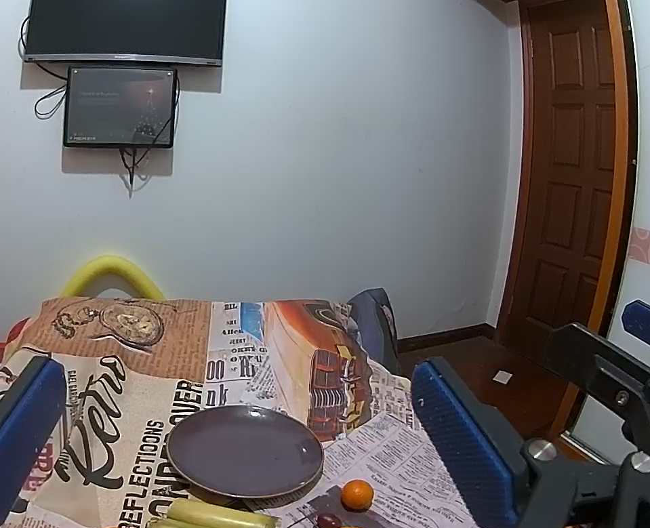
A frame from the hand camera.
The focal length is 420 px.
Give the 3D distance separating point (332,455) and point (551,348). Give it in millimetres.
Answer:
approx. 442 mm
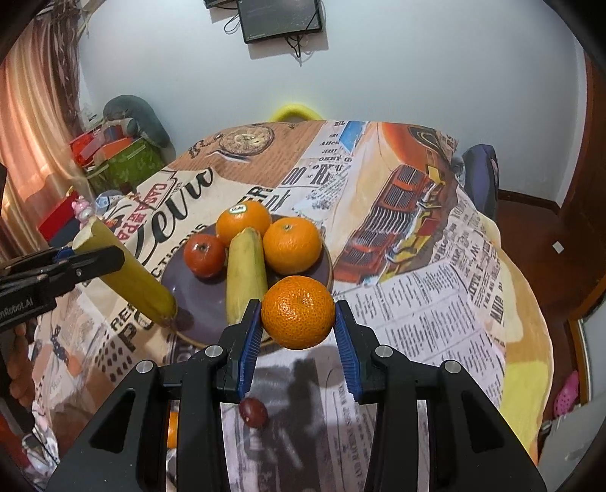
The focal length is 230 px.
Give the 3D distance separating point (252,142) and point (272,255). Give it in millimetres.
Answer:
approx. 386 mm
